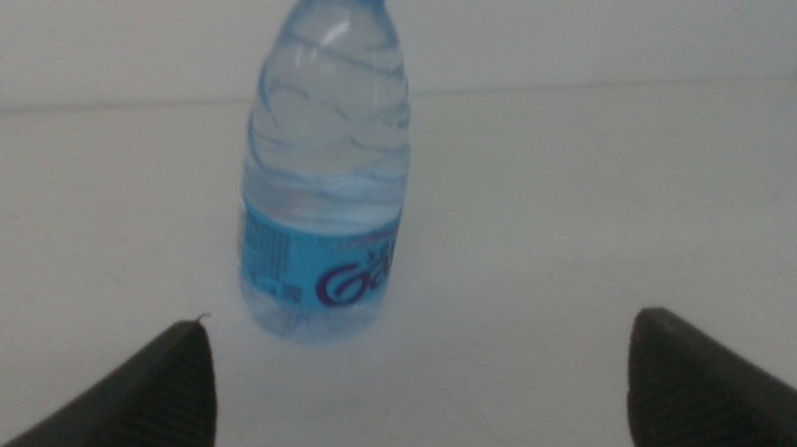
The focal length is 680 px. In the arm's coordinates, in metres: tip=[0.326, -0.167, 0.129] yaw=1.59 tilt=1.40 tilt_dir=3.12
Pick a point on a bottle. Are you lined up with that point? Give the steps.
Bottle: pixel (324, 146)
Where the gripper would land if lowered vertically: below the picture
Gap right in the picture ≈ -0.023 m
Gap up in the picture ≈ 0.122 m
Picture right, in the arm's axes = (cos(yaw), sin(yaw)) = (cos(1.59), sin(1.59)) = (-0.019, 1.000)
Picture up, in the arm's axes = (-sin(yaw), cos(yaw)) = (-1.000, -0.019)
Move = gap right × picture right + gap up × picture up = -0.023 × (-0.019, 1.000) + 0.122 × (-1.000, -0.019) = (-0.122, -0.025) m
Goal = tip + move = (0.326, -0.167) + (-0.122, -0.025) = (0.204, -0.192) m
Distance to move = √((-0.122)² + (-0.025)²) = 0.125 m
Lined up (within 0.02 m)? 0.125 ≥ 0.02, so no
